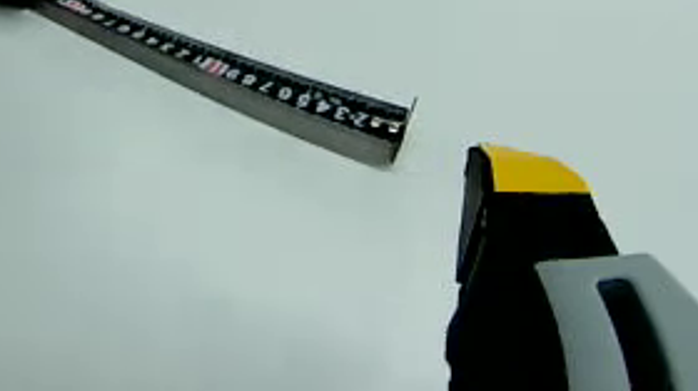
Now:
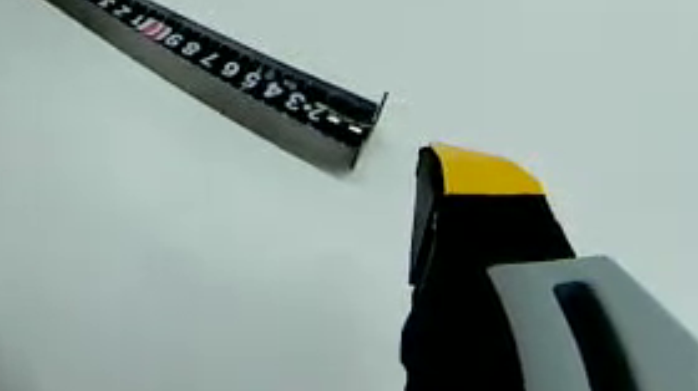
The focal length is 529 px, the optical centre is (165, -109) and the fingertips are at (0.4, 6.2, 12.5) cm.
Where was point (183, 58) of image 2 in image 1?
[244, 88]
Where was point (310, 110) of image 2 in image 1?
[355, 119]
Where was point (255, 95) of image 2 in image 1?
[309, 112]
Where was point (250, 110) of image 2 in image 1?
[306, 125]
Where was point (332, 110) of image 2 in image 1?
[372, 117]
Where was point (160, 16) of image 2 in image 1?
[217, 55]
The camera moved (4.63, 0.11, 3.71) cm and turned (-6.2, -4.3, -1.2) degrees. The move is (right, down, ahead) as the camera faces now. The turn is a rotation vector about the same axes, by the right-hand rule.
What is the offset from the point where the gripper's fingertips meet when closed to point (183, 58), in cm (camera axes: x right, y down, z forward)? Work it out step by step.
Match in image 1: (244, 88)
Lens distortion: small
Corrected for the turn = (244, 88) rotated by (6.2, 4.3, 1.2) degrees = (278, 29)
Disparity in x = 278 - 183 = 95 px
Pixels from centre = 278 - 165 = 113 px
Depth = (focal length · move right - pixels from centre · move ahead) / disparity = (529 · 4.63 - 113 · 3.71) / 95 = (2449.27 - 419.23) / 95 = 2030.04 / 95 = 21.4 cm
Right of the camera ≈ 0.7 cm
Down from the camera ≈ 7.0 cm
Offset = (right, down, depth) - fingertips = (0.7, 7.0, 21.4) - (0.4, 6.2, 12.5) = (0.3, 0.8, 8.9) cm
Between the fingers? no
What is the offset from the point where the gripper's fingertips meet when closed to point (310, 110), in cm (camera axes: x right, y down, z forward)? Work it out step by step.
Match in image 1: (355, 119)
Lens distortion: too large to triangulate
Estimated depth ≈ 17.7 cm
Right of the camera ≈ 5.3 cm
Down from the camera ≈ 8.0 cm
Offset = (right, down, depth) - fingertips = (5.3, 8.0, 17.7) - (0.4, 6.2, 12.5) = (4.9, 1.8, 5.2) cm
Between the fingers? no
